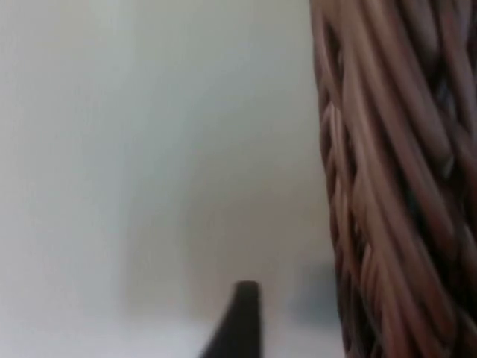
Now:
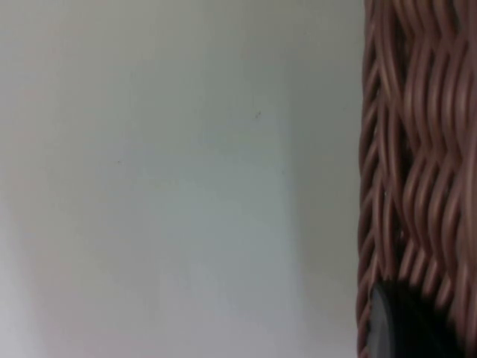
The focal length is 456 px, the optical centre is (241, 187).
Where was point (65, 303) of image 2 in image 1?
out of view
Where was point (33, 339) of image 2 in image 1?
out of view
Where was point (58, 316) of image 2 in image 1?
out of view
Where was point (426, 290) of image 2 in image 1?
moved
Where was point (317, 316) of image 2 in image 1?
out of view
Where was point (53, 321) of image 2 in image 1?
out of view
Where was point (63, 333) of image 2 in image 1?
out of view
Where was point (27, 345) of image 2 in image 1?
out of view
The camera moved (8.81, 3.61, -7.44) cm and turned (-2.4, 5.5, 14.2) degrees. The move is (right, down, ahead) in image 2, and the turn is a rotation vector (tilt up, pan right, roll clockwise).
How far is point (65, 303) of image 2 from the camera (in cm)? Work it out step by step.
Same point in image 1: out of view, so can't triangulate
Depth by eye: about 21.5 cm
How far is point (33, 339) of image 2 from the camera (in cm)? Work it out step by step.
Same point in image 1: out of view, so can't triangulate
Depth by eye: about 21.2 cm
